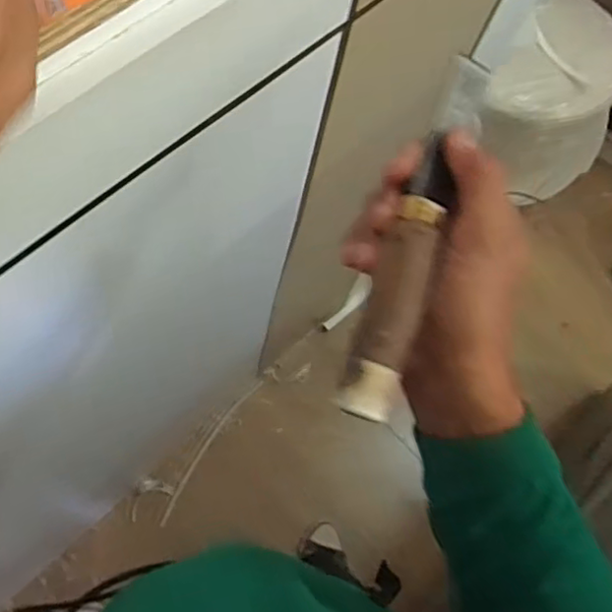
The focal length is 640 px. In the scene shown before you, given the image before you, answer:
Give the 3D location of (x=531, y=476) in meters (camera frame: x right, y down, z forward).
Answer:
(0.115, 0.087, 0.371)

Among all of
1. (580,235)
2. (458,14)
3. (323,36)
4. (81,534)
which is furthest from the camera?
(580,235)

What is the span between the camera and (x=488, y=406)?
0.355m

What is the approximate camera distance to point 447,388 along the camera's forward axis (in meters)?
0.357

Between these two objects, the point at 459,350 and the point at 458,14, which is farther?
the point at 458,14

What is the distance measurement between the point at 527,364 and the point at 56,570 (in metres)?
1.320

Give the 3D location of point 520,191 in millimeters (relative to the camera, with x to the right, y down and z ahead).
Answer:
(461, -258, 1472)

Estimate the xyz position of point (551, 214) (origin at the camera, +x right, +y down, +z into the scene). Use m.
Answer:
(0.619, -0.246, 1.750)

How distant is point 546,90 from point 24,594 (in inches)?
60.04

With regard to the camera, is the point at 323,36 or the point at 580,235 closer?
the point at 323,36

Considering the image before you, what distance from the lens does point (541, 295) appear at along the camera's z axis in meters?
1.812

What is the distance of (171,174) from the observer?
0.474m

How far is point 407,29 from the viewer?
2.626 feet

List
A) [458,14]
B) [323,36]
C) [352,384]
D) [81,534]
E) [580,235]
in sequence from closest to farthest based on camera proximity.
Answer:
[352,384], [323,36], [458,14], [81,534], [580,235]

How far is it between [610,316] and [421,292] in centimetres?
159.7

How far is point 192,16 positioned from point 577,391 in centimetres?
176.2

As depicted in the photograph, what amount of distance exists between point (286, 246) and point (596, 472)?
1.768 ft

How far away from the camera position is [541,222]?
174.9 cm

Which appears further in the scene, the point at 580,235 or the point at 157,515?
the point at 580,235

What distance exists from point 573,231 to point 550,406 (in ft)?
1.656

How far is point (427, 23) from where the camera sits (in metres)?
0.784

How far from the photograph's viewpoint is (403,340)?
0.328 m

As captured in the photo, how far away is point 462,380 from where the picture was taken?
0.351 meters
